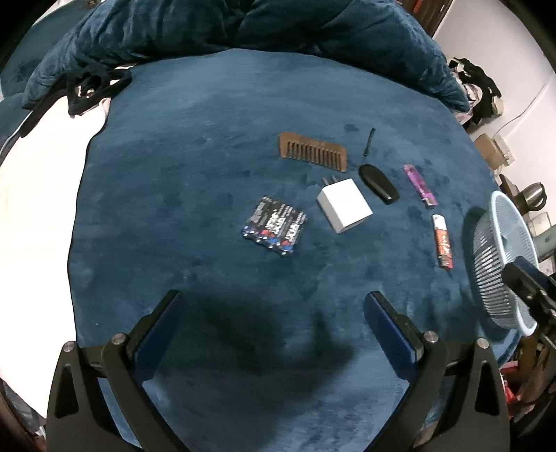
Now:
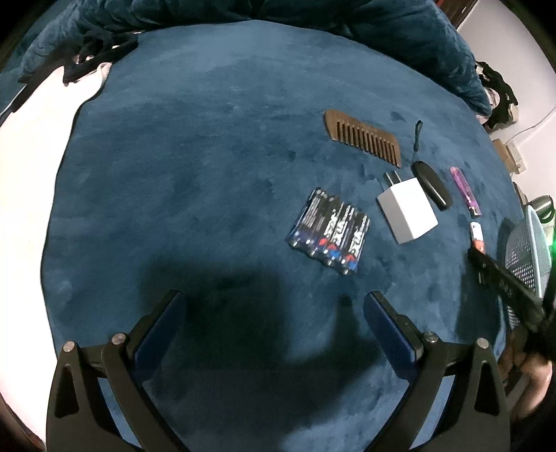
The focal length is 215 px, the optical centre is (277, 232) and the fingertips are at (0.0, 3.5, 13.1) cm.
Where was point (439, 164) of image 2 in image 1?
[391, 165]
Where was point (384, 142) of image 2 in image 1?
[331, 152]
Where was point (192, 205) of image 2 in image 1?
[175, 213]
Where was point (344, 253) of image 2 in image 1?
[281, 240]
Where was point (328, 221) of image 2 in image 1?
[269, 217]
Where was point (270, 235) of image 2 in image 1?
[229, 230]
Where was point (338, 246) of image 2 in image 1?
[276, 234]
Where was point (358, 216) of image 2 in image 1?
[296, 213]
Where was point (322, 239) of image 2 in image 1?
[264, 230]
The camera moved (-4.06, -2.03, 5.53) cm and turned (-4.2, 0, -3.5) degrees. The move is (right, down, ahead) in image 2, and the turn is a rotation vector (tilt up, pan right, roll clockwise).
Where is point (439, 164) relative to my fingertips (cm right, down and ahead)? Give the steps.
In image 1: (391, 165)
Lens distortion: too large to triangulate
Depth ≈ 21.9 cm
Right of the camera ≈ 22.0 cm
Down from the camera ≈ -9.2 cm
Offset = (right, down, depth) − fingertips = (22.0, -9.2, 21.9) − (0.0, 3.5, 13.1) = (22.0, -12.7, 8.8) cm
Between the fingers? no
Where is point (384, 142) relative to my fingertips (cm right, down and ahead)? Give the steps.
In image 1: (331, 152)
Lens distortion: too large to triangulate
Depth ≈ 20.3 cm
Right of the camera ≈ 12.0 cm
Down from the camera ≈ -10.0 cm
Offset = (right, down, depth) − fingertips = (12.0, -10.0, 20.3) − (0.0, 3.5, 13.1) = (12.0, -13.5, 7.2) cm
Between the fingers? no
